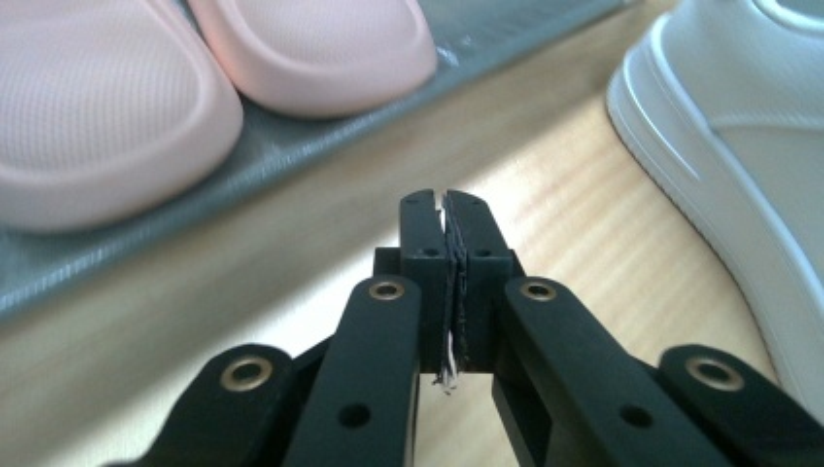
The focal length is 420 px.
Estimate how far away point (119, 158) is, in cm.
12.4
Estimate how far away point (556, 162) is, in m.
0.192
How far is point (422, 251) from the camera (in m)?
0.081
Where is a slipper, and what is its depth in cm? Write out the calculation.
Pixel: (321, 57)
Endpoints: (218, 58), (436, 58)
Size in the image = 436 - 218 = 218 px
True size ≈ 8.7 cm
Distance = focal length × true size / size in the image = 420 × 8.7 / 218 = 16.8 cm
